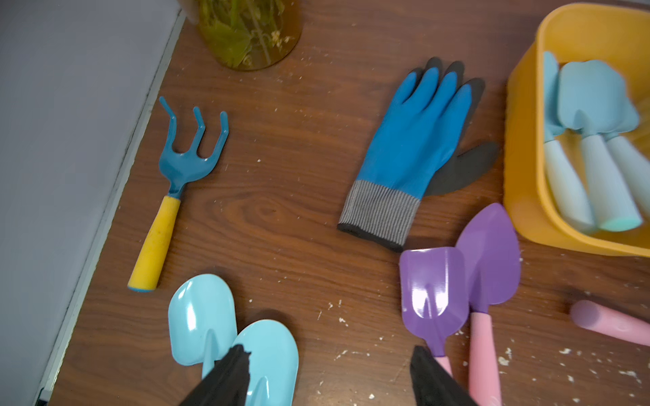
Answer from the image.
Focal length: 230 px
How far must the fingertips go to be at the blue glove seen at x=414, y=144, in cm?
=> 24.4 centimeters
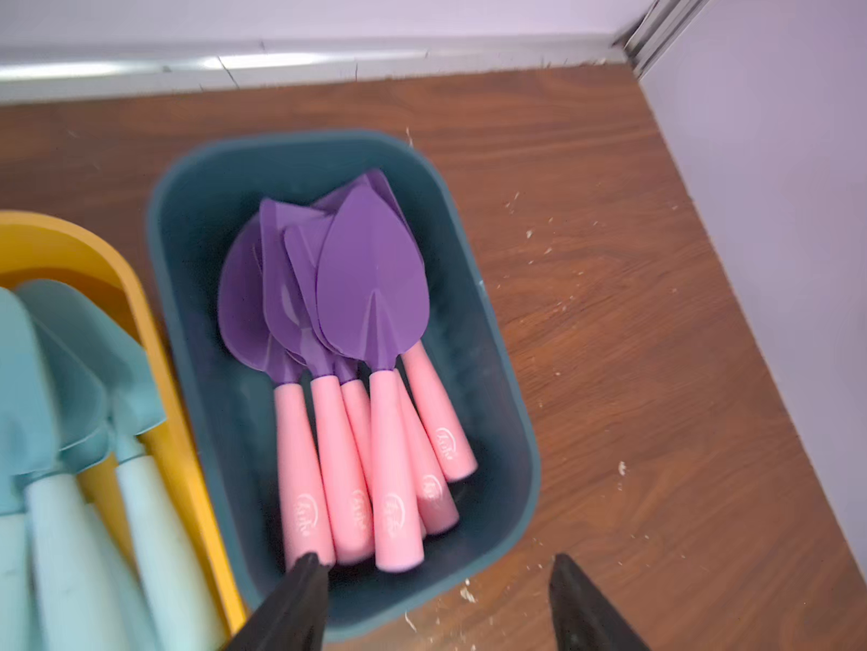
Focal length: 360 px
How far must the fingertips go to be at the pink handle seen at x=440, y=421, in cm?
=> 15.0 centimeters
